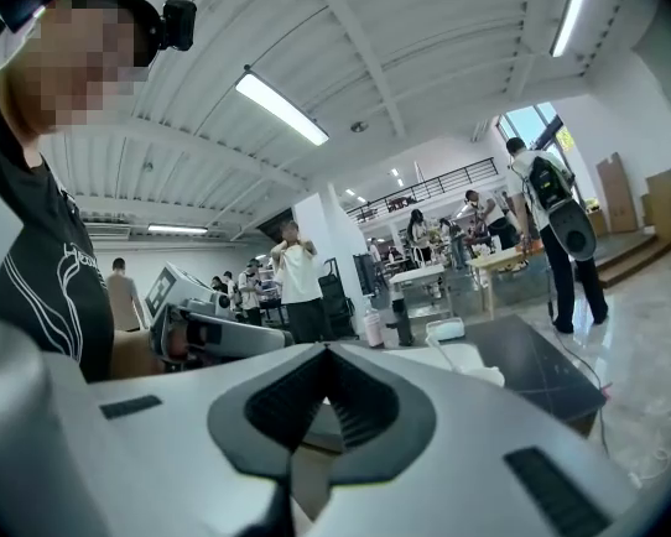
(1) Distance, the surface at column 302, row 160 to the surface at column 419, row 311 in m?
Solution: 2.81
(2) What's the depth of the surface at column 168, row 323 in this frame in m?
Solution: 0.15
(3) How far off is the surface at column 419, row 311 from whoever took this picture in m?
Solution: 2.59
